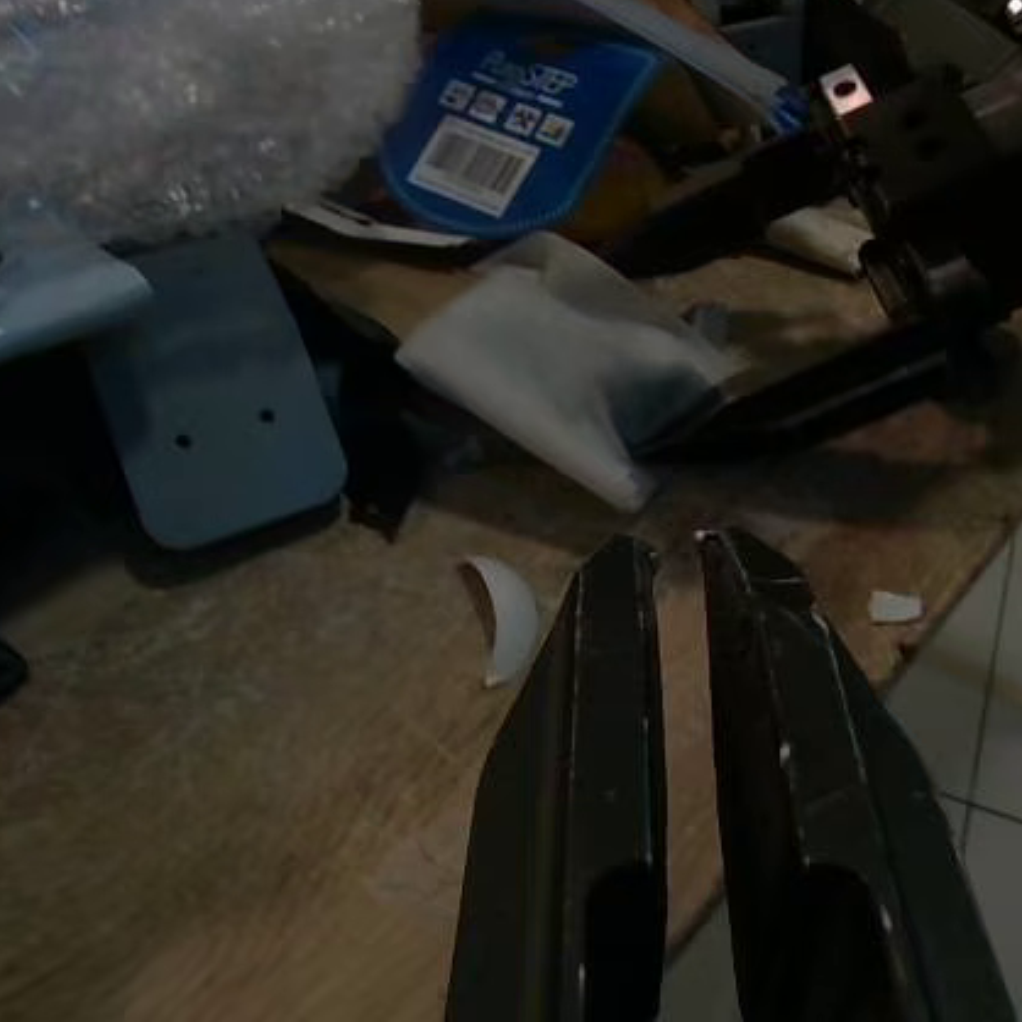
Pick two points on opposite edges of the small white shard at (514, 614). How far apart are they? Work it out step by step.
Physical size ≈ 1.5 cm
Edges: (481, 622), (541, 609)
Size in pixels = √((541 - 481)² + (622 - 609)²) = 61 px
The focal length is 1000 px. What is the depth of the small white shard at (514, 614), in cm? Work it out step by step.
Depth = focal length × physical size / size in pixels = 1000 × 1.5 / 61 = 24.6 cm
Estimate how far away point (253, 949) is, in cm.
18.2
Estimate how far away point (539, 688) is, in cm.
8.2
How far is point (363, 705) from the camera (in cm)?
22.3
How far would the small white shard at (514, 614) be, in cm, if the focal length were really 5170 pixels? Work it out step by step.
Depth = focal length × physical size / size in pixels = 5170 × 1.5 / 61 = 127.1 cm
